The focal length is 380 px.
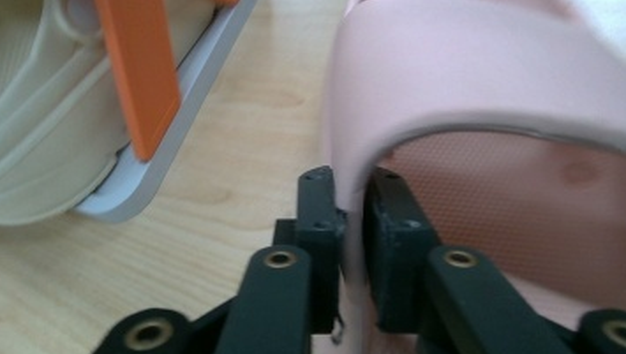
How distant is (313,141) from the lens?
18.1cm

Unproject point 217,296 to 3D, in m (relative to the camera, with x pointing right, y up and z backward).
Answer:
(-0.039, -0.050, -0.159)

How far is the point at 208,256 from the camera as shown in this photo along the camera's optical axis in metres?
0.169

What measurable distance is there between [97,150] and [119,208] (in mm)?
29

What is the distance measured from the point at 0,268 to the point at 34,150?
8.5 centimetres

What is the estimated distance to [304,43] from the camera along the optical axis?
0.700 ft

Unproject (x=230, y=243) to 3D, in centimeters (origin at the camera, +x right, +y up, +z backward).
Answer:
(-3.6, -2.9, -16.9)

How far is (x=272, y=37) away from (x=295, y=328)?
0.649 feet

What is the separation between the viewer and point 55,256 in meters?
0.193

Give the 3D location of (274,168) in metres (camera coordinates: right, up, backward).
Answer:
(-0.018, 0.004, -0.181)

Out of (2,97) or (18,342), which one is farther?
(18,342)

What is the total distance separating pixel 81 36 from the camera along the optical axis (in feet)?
0.547

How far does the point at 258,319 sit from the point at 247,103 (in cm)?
16.2

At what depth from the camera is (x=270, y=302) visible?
6.0cm

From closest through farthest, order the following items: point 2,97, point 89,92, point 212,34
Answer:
point 2,97 → point 89,92 → point 212,34

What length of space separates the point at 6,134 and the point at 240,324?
15.3 cm

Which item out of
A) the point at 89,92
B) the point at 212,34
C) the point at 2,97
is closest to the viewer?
the point at 2,97

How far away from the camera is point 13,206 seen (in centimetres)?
16.8

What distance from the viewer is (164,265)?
0.173 metres

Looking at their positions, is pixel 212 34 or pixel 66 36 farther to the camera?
pixel 212 34

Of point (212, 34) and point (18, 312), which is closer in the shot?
point (18, 312)

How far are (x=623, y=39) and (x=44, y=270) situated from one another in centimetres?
28.9

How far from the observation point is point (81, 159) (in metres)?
0.177
